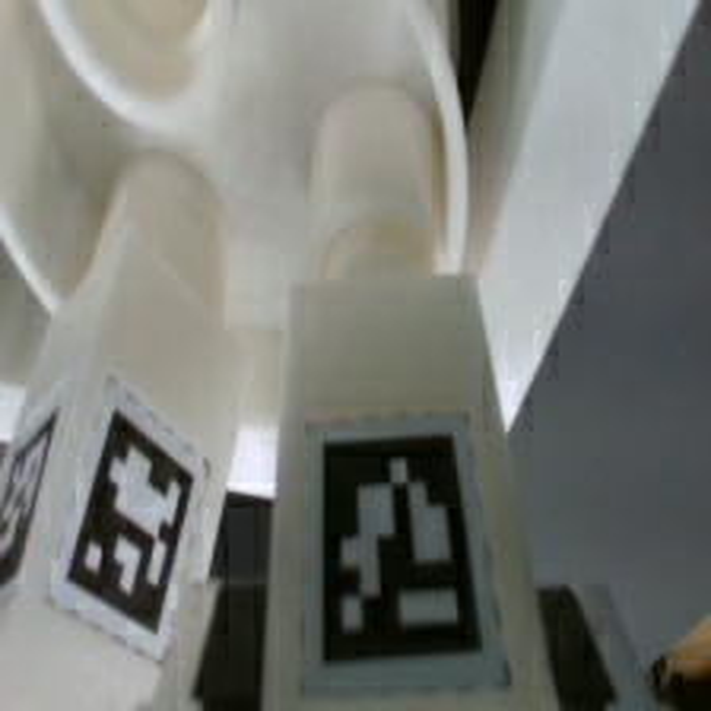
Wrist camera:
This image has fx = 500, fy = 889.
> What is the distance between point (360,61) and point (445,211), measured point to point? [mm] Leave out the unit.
26
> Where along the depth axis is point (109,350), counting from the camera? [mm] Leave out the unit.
102
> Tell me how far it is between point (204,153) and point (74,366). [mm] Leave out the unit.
41
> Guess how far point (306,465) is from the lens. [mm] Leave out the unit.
71
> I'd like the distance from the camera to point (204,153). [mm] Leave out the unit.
124
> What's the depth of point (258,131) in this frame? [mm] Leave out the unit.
120
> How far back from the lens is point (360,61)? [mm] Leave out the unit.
110
